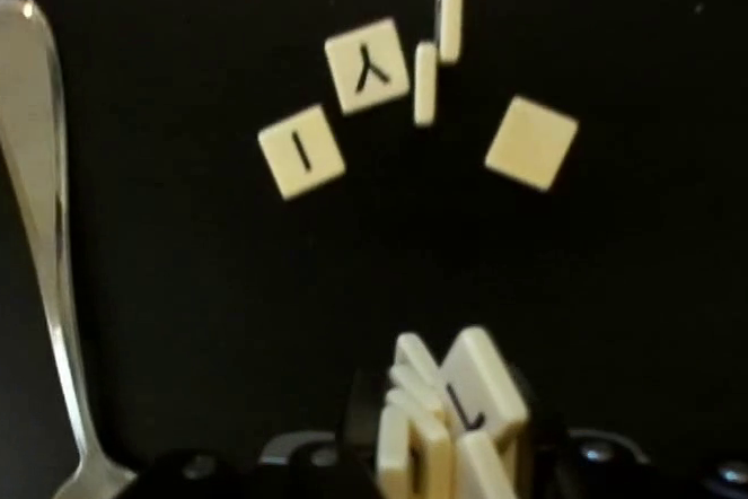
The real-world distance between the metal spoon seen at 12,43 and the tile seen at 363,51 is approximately 10 cm.
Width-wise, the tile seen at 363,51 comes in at 2 cm.
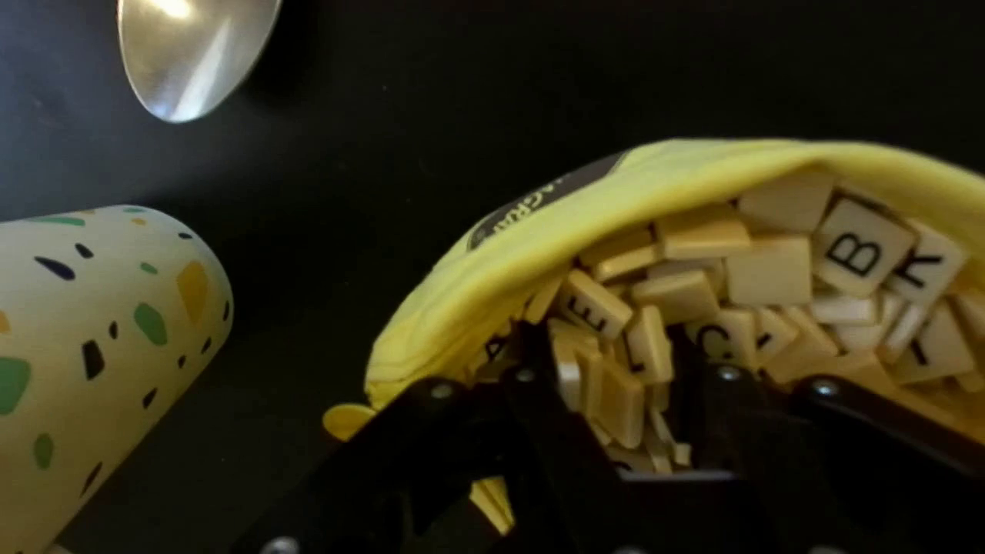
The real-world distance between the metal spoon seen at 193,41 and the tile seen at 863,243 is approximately 17 cm.
